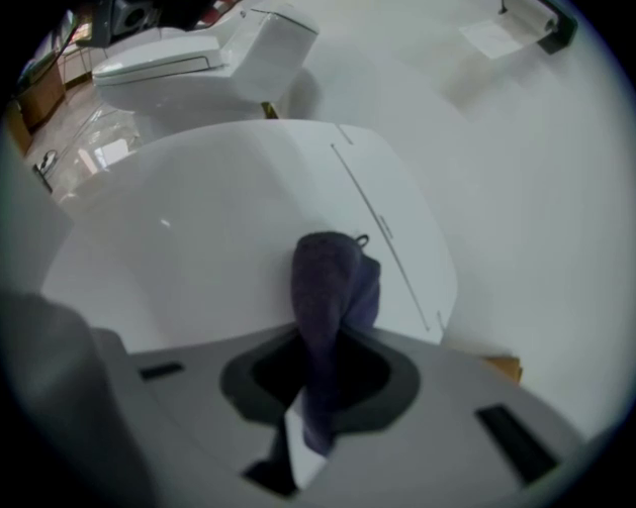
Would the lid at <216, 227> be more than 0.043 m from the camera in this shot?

yes

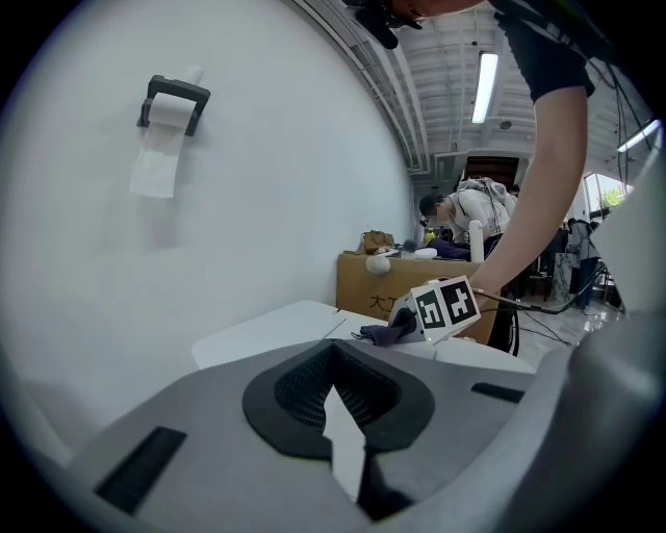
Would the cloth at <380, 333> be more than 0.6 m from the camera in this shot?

no

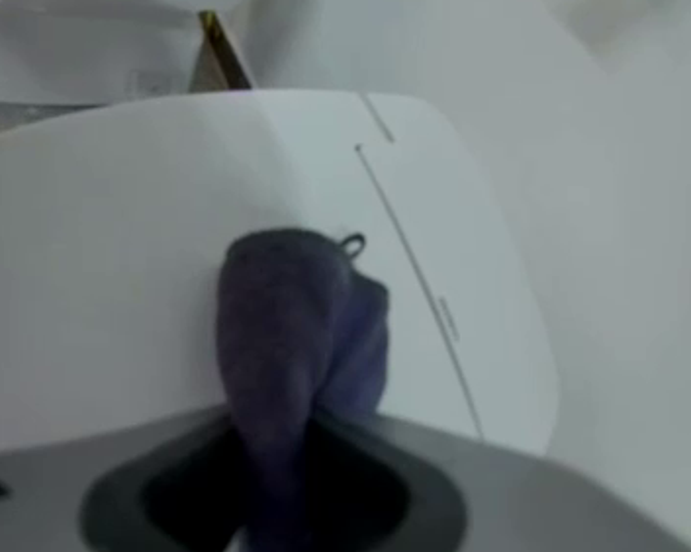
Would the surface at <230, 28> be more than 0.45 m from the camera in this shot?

yes

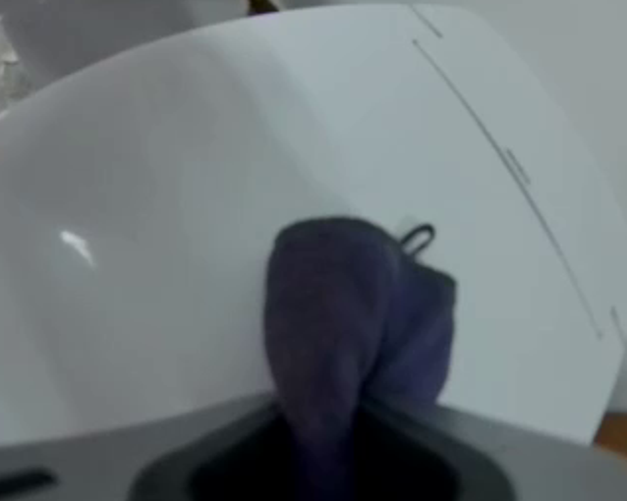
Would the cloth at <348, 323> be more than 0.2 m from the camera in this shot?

no

